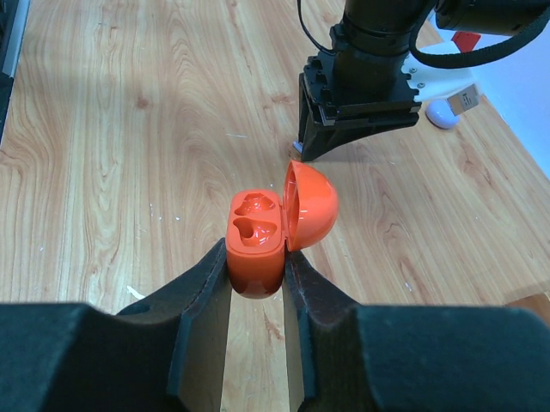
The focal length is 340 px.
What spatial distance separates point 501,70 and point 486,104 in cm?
8.0

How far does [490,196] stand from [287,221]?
0.435m

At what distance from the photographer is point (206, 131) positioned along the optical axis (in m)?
0.358

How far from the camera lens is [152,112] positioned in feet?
1.151

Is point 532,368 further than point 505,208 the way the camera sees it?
No

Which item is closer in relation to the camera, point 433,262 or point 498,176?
point 433,262

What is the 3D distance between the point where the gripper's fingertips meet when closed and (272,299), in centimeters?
14.5

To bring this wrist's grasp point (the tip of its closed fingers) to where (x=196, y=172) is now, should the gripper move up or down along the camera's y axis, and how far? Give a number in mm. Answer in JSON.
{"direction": "up", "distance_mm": 50}

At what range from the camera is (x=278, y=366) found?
0.253m

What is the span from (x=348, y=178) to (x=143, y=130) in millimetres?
227

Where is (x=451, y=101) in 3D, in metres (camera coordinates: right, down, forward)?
(0.165, -0.094, 0.306)

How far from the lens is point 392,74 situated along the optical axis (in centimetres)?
26.9

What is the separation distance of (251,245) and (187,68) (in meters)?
0.354

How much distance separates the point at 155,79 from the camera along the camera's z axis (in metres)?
0.378

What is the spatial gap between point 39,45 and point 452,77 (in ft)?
1.363

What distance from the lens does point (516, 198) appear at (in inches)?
18.32

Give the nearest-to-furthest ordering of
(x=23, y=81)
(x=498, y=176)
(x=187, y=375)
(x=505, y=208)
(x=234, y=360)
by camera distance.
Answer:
(x=187, y=375), (x=234, y=360), (x=23, y=81), (x=505, y=208), (x=498, y=176)

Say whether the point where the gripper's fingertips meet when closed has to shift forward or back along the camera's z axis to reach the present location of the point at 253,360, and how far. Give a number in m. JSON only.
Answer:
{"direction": "forward", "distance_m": 0.101}

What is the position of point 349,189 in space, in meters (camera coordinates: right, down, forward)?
(0.086, -0.016, 0.376)

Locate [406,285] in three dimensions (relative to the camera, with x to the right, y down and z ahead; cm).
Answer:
(13.3, 8.1, 32.9)

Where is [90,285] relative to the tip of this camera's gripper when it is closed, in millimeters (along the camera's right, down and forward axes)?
(-127, 41, 95)

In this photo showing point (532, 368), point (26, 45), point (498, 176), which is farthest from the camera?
point (498, 176)

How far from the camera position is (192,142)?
0.345 m

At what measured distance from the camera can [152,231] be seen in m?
0.281

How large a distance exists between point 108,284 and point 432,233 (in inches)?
13.10

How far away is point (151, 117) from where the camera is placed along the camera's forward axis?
1.135ft

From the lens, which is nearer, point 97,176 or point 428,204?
point 97,176
